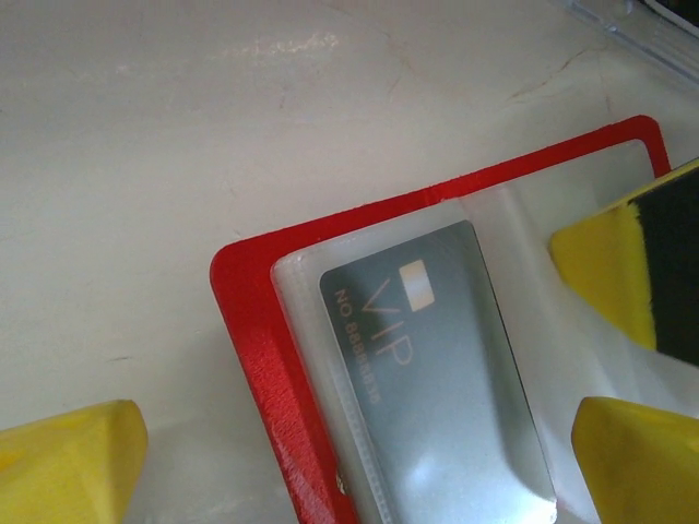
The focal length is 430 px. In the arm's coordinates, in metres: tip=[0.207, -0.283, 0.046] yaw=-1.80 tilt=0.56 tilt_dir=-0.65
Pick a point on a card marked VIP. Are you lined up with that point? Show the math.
Card marked VIP: pixel (436, 361)
Where the gripper would land: (357, 421)
Gap right in the picture ≈ 0.021 m
Gap up in the picture ≈ 0.011 m
Picture right, in the arm's axes = (cos(yaw), sin(yaw)) = (cos(-1.80), sin(-1.80)) = (-0.227, -0.974)
Picture up, in the arm's axes = (-sin(yaw), cos(yaw)) = (0.974, -0.227)
Move = gap right × picture right + gap up × picture up = 0.021 × (-0.227, -0.974) + 0.011 × (0.974, -0.227) = (0.006, -0.023) m
Goal = tip + move = (0.207, -0.283) + (0.006, -0.023) = (0.213, -0.306) m
Distance to move = √(0.006² + (-0.023)²) = 0.024 m
Lined up (within 0.02 m)? 0.024 ≥ 0.02, so no
